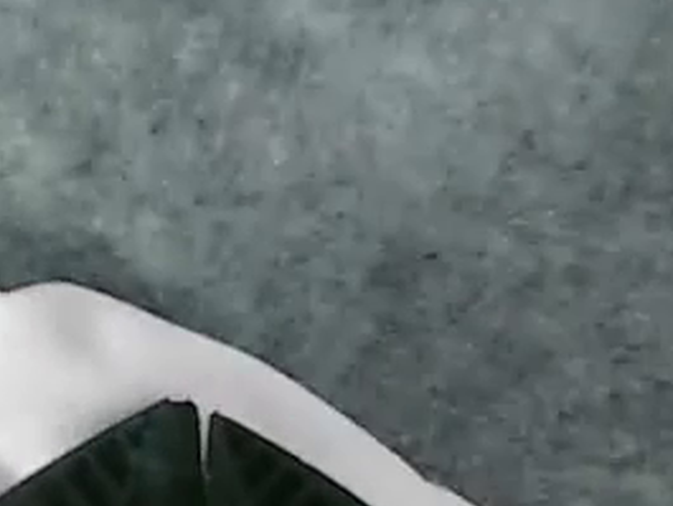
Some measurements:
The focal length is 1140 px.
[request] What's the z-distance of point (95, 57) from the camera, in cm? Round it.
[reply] Roughly 12 centimetres.
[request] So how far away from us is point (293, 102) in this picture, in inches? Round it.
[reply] Looks like 5 inches.
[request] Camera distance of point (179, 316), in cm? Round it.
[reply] I'd estimate 13 centimetres.
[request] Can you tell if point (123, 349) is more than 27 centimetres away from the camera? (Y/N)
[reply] N
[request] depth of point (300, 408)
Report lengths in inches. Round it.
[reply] 5 inches, roughly.
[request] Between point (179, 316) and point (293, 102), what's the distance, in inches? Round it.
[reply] That's roughly 1 inch.
